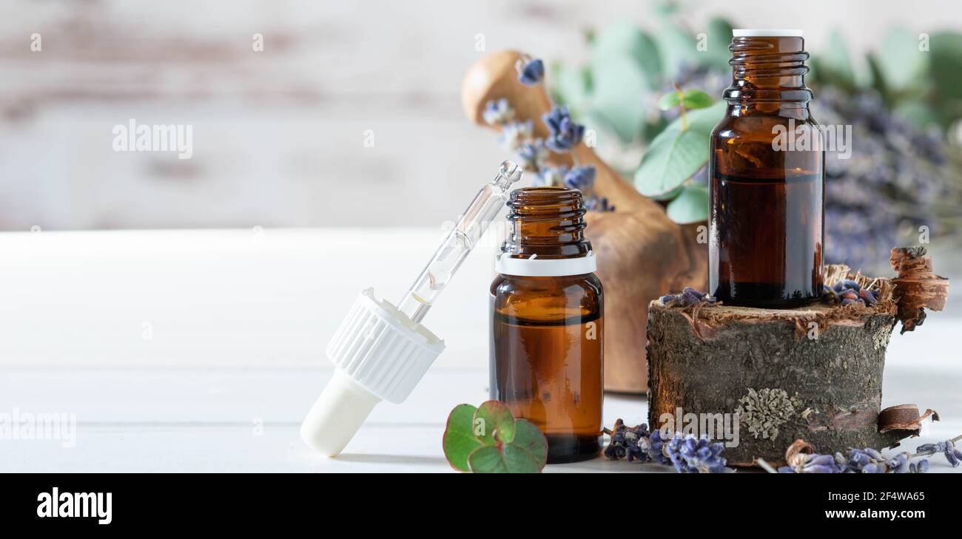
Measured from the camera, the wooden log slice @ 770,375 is 311 mm away.
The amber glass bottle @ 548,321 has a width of 23 mm.
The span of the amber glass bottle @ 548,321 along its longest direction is 58 mm.
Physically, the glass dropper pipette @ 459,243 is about 42 mm in length.
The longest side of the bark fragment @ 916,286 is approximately 17 mm.
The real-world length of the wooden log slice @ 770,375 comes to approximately 47 mm.
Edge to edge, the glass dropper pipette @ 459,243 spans 6 mm.
